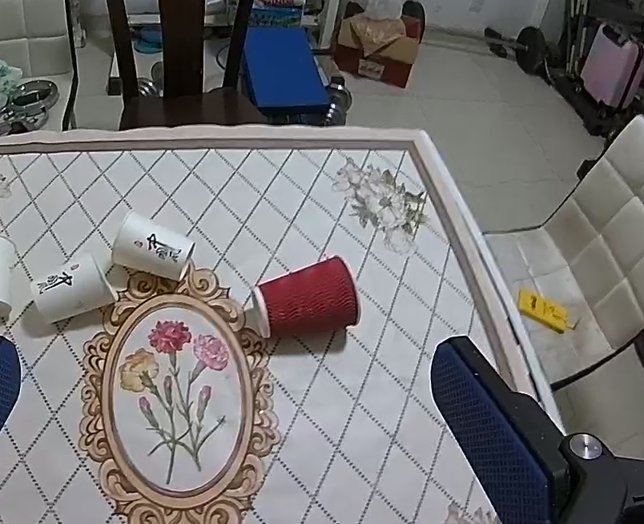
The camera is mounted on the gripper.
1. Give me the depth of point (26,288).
About 54 centimeters
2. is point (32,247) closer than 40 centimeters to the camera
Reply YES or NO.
NO
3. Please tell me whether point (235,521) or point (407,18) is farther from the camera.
Point (407,18)
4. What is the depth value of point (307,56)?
About 189 centimeters
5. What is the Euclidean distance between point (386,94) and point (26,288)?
About 203 centimeters
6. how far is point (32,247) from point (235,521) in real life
About 43 centimeters
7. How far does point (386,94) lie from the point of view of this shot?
About 226 centimeters
